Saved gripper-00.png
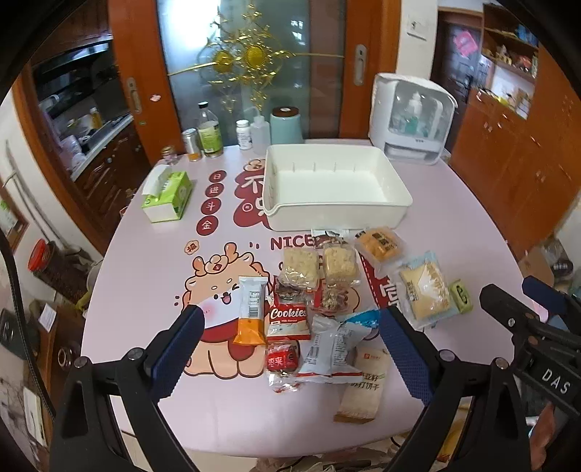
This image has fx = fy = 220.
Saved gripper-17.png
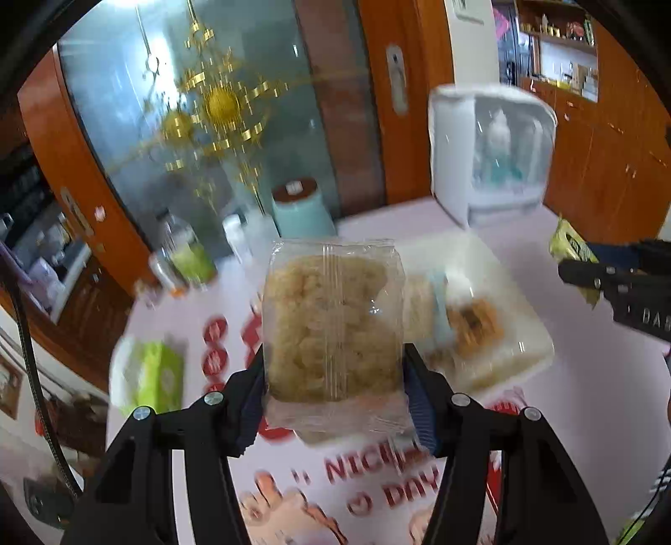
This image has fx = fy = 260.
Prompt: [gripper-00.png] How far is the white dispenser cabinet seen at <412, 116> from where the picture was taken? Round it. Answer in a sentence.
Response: The distance between the camera and the white dispenser cabinet seen at <412, 116> comes out to 0.54 meters.

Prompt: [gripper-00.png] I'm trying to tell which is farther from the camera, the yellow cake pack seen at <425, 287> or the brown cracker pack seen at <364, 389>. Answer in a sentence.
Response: Between the yellow cake pack seen at <425, 287> and the brown cracker pack seen at <364, 389>, the object deeper in the scene is the yellow cake pack.

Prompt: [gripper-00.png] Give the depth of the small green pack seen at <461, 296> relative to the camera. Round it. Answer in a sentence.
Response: The scene depth at the small green pack seen at <461, 296> is 0.34 meters.

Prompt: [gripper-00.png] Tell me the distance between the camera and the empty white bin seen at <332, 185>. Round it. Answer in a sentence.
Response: In camera coordinates, the empty white bin seen at <332, 185> has a depth of 0.57 meters.

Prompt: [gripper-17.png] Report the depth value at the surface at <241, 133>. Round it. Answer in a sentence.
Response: The surface at <241, 133> lies at roughly 0.42 meters from the camera.

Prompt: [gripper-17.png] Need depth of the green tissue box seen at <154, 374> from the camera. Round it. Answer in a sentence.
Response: The camera sees the green tissue box seen at <154, 374> at a depth of 0.32 meters.

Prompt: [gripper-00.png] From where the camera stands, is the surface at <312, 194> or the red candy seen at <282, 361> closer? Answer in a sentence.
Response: Between the surface at <312, 194> and the red candy seen at <282, 361>, the one closer to the camera is the red candy seen at <282, 361>.

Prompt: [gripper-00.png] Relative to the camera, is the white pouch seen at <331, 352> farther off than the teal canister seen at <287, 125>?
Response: Nope.

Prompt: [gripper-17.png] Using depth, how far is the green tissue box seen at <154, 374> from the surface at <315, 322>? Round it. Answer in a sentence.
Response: The distance of the green tissue box seen at <154, 374> from the surface at <315, 322> is about 0.37 meters.

